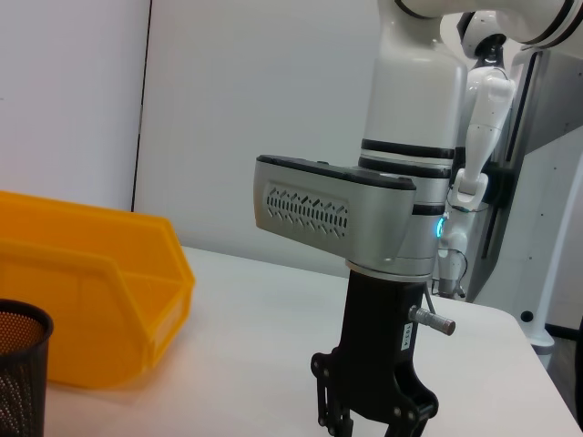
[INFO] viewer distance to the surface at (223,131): 34 inches.
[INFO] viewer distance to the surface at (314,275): 32 inches.
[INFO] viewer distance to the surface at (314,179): 13 inches.
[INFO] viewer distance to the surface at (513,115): 76 inches.
